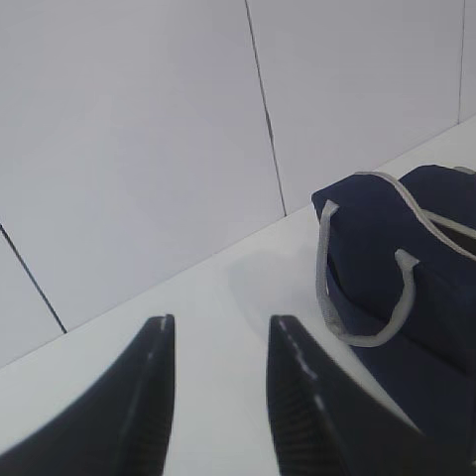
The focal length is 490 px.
[INFO] forward reach from the fingertips to the lunch bag @ column 450, row 288 (centimetres): 21.6
[INFO] the lunch bag @ column 450, row 288 L/R of the gripper: right
